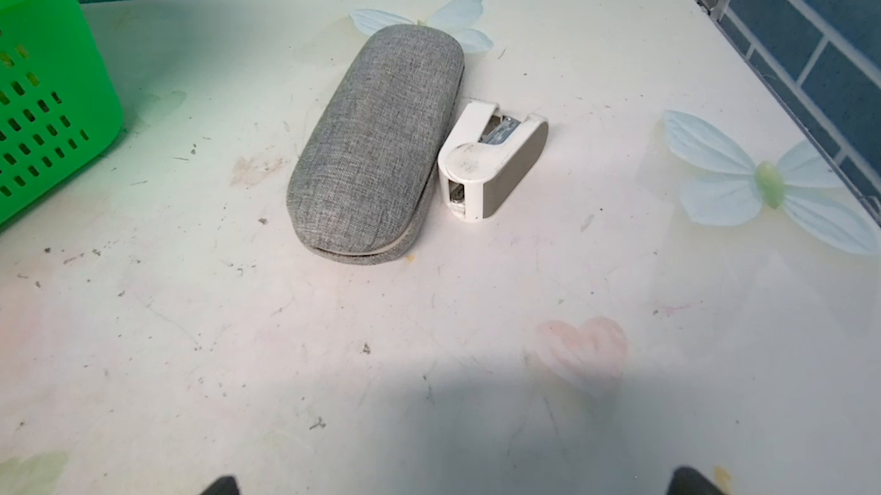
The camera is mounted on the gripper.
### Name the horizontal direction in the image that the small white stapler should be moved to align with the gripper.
left

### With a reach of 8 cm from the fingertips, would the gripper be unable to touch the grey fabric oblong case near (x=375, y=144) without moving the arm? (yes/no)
yes

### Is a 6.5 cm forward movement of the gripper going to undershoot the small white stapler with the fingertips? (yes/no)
yes

